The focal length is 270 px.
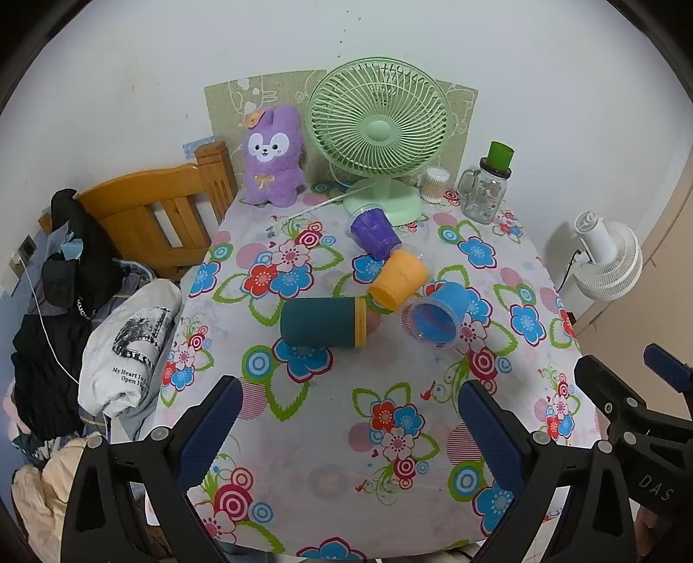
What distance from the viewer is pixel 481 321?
0.394 meters

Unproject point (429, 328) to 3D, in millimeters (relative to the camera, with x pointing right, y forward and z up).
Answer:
(116, 373, -40)

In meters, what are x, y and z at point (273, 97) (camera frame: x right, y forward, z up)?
(-0.161, 0.430, 0.439)

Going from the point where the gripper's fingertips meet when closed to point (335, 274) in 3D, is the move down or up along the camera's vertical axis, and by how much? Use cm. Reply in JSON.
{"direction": "up", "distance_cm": 8.0}

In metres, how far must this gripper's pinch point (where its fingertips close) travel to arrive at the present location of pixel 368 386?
0.220

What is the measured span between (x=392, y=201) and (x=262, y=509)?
586 millimetres

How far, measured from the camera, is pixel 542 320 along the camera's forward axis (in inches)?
15.54

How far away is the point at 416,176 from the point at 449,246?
226 mm

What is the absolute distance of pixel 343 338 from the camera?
33.2cm

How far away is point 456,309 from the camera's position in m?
0.327

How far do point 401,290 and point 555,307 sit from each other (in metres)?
0.339

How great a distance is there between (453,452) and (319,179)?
635 millimetres

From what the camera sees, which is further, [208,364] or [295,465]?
[208,364]

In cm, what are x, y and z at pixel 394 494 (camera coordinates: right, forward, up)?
(5.5, 25.3, -22.9)

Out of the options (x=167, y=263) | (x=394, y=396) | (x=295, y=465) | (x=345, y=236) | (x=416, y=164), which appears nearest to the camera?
(x=295, y=465)

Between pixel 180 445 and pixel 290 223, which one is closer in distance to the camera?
pixel 180 445

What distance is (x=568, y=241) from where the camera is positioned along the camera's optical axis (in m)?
0.730

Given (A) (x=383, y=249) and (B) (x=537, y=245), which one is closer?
(A) (x=383, y=249)

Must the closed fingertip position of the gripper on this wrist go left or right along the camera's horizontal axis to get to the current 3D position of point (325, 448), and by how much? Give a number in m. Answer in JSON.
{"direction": "left", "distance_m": 0.028}

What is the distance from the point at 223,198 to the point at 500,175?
2.124 ft

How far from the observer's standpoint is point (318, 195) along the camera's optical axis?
583 mm

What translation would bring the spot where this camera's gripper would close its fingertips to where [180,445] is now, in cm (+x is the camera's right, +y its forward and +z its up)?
(-5.2, -6.9, -1.0)

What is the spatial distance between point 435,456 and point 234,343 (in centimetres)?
31.8

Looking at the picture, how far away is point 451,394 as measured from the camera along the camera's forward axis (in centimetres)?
32.7

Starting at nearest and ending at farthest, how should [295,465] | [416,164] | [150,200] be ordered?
[295,465]
[416,164]
[150,200]

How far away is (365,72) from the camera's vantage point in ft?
0.852

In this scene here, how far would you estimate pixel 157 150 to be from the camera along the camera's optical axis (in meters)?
0.481
